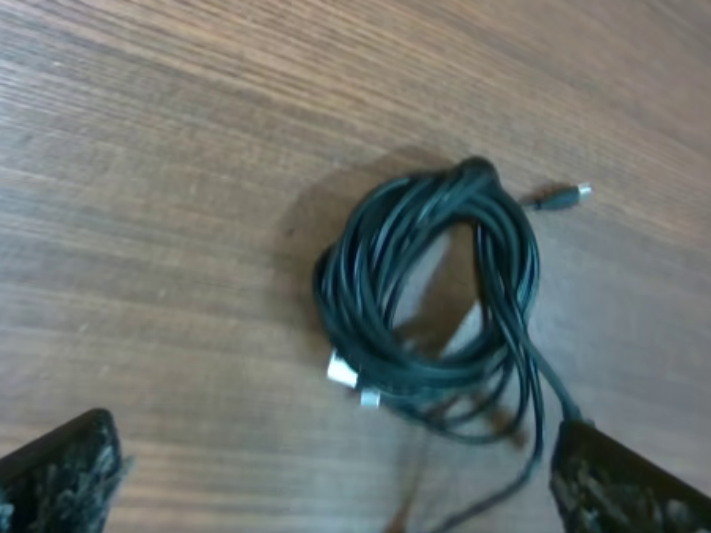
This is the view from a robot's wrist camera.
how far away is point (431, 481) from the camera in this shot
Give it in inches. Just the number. 8.7
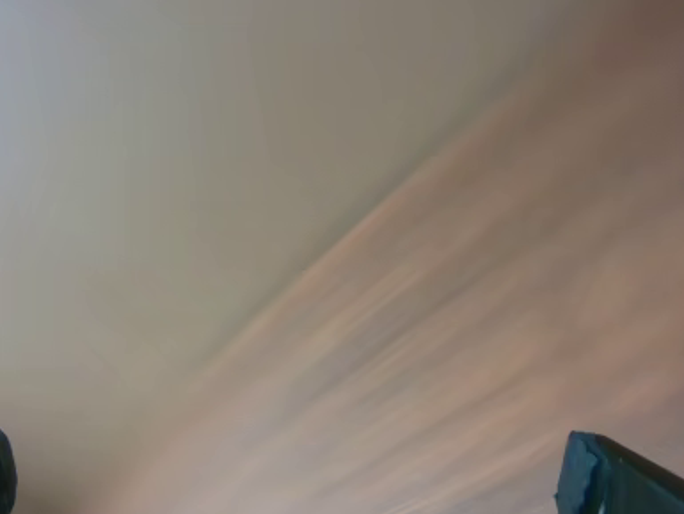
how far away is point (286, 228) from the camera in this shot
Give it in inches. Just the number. 26.6
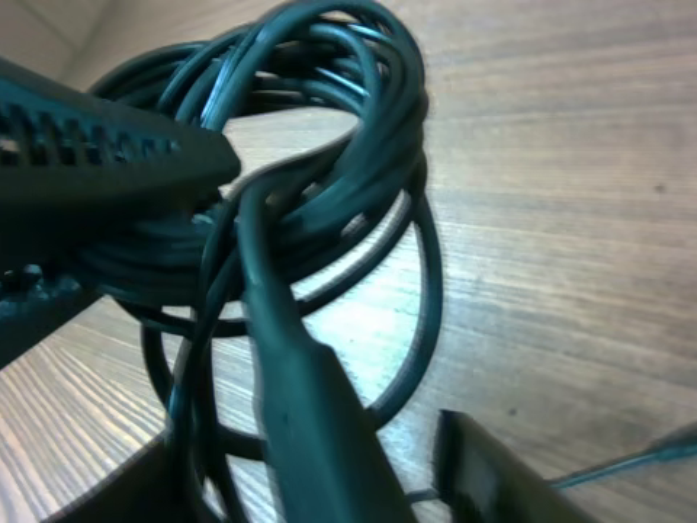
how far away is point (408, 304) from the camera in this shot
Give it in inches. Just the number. 9.6
